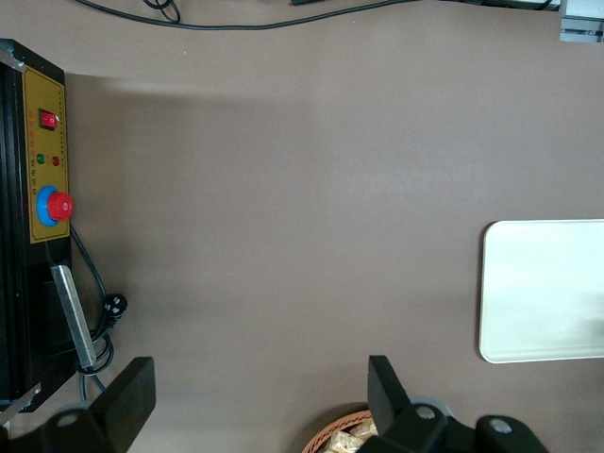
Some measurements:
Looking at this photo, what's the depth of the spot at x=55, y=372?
about 49.4 centimetres
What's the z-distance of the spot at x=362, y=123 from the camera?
about 57.8 centimetres
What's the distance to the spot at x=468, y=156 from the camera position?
about 60.3 centimetres
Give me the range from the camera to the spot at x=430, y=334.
about 63.3 centimetres
